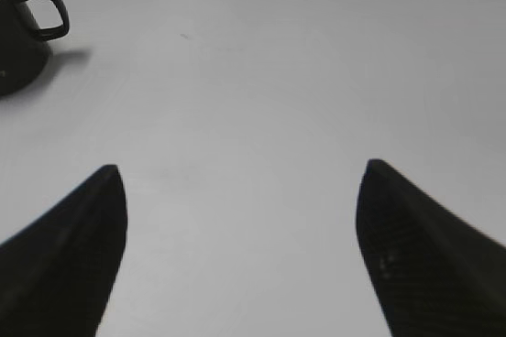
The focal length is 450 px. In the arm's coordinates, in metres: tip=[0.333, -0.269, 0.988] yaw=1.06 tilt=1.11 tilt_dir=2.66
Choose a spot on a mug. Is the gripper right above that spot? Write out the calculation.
Mug: pixel (2, 48)
Spot straight below the gripper: below the image
Offset right in the image ~ -0.196 m
Offset up in the image ~ 0.211 m
Image right, in the arm's axes = (cos(yaw), sin(yaw)) = (cos(1.06), sin(1.06)) = (0.489, 0.872)
Image up, in the arm's axes = (-sin(yaw), cos(yaw)) = (-0.872, 0.489)
Move = offset right * image right + offset up * image up = -0.196 * (0.489, 0.872) + 0.211 * (-0.872, 0.489) = (-0.280, -0.068) m
Goal = tip + move = (0.333, -0.269) + (-0.280, -0.068) = (0.053, -0.337) m
Length of the move = sqrt((-0.280)**2 + (-0.068)**2) = 0.288 m
Lined up (within 0.02 m)? 0.288 >= 0.02, so no
